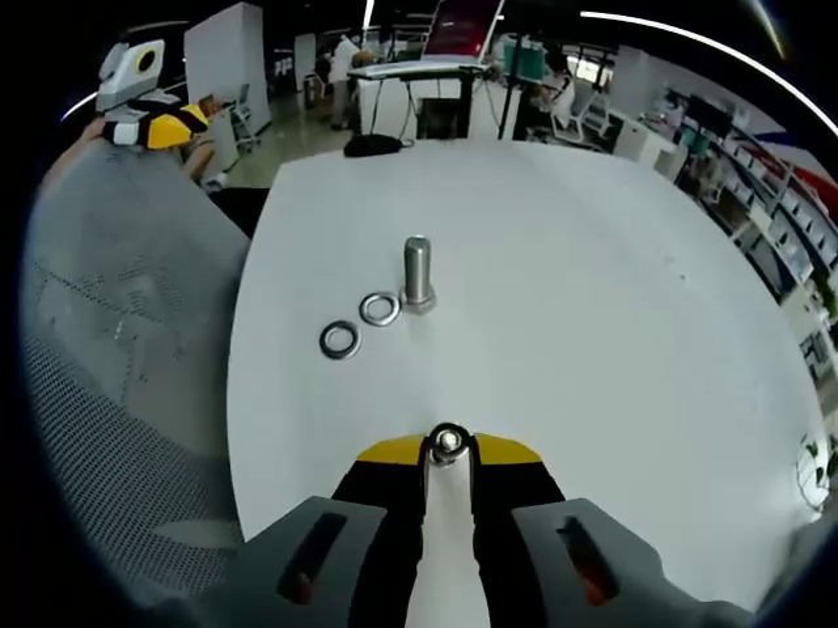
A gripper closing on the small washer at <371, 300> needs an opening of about 3.6 centimeters.
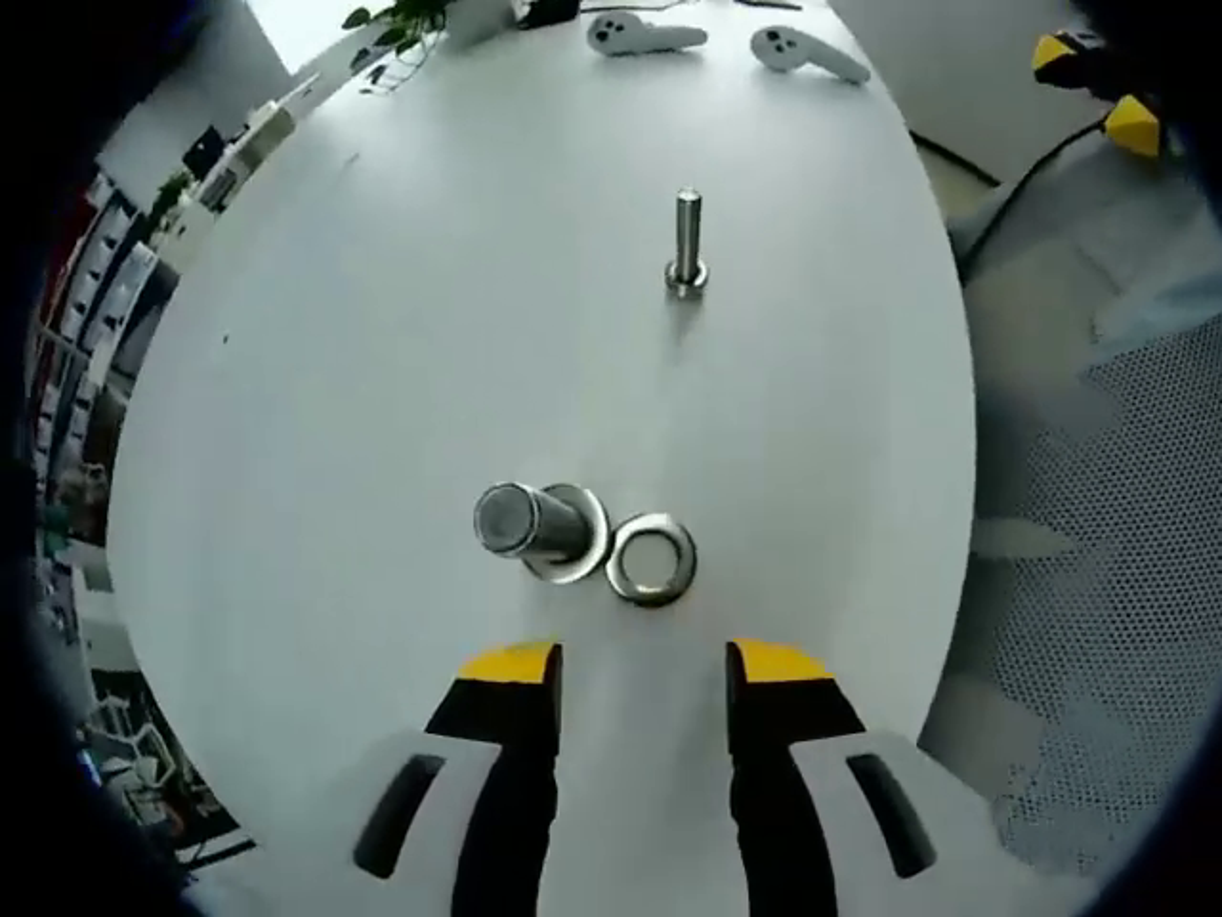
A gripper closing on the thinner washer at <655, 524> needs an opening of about 3.3 centimeters.
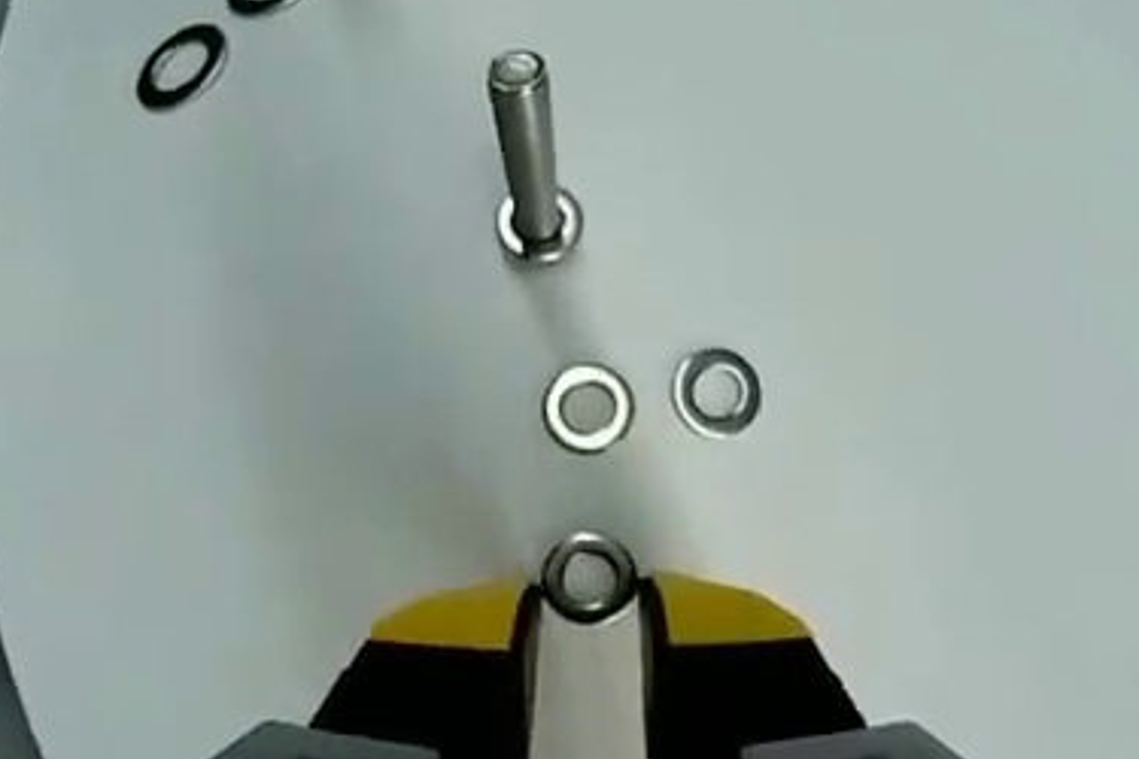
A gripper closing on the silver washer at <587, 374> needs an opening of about 2.0 centimeters.
